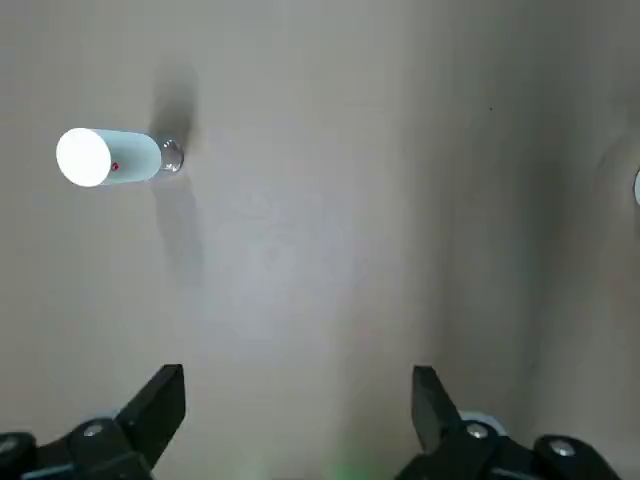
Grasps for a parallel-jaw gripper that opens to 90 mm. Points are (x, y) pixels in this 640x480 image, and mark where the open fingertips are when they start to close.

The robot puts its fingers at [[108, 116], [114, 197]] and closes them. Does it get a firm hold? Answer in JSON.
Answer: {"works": true}

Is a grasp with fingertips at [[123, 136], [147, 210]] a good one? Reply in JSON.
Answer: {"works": false, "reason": "finger_hits_object"}

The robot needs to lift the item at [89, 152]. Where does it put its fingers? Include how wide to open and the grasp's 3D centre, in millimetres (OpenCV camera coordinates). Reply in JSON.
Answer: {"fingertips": [[97, 119], [105, 193]], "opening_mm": 79, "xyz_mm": [-241, -97, 421]}

